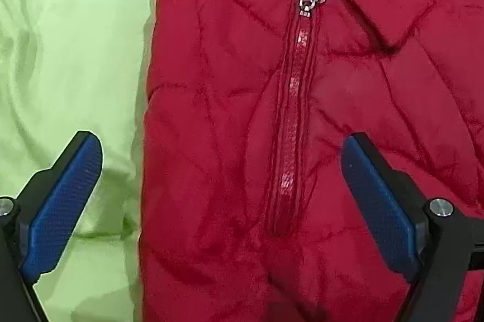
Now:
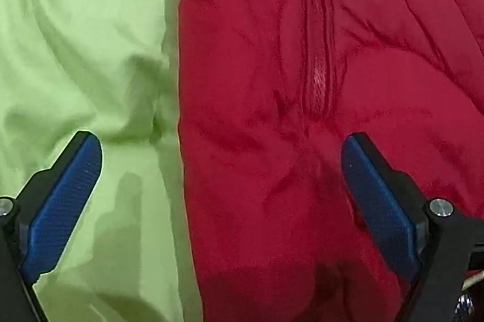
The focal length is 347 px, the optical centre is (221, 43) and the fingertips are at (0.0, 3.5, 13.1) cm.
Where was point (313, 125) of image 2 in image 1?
[273, 246]
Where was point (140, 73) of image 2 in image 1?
[108, 182]
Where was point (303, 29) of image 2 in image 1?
[273, 140]
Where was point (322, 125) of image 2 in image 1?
[283, 244]
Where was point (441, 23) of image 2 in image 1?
[427, 114]
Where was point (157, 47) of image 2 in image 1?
[125, 154]
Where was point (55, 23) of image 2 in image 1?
[24, 124]
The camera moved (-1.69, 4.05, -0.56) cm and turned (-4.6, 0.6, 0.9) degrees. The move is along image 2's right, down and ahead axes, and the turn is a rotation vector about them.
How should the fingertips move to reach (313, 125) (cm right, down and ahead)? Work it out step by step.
Match in image 1: (273, 246)
Lens distortion: too large to triangulate
Depth ≈ 14.3 cm
Right of the camera ≈ 4.0 cm
Down from the camera ≈ 3.6 cm
From the fingertips = (right, down, depth) - fingertips = (4.0, 3.6, 14.3) - (0.0, 3.5, 13.1) = (4.0, 0.1, 1.2) cm
Between the fingers? maybe
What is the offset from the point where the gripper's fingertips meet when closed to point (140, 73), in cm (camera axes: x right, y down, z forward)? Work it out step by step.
Match in image 1: (108, 182)
Lens distortion: too large to triangulate
Depth ≈ 16.8 cm
Right of the camera = (x - centre x) * depth / focal length = (140 - 221) * 16.8 / 347 = -3.9 cm
Down from the camera = (y - centre y) * depth / focal length = (73 - 43) * 16.8 / 347 = 1.5 cm
From the fingertips = (right, down, depth) - fingertips = (-3.9, 1.5, 16.8) - (0.0, 3.5, 13.1) = (-3.9, -2.0, 3.7) cm
Between the fingers? no
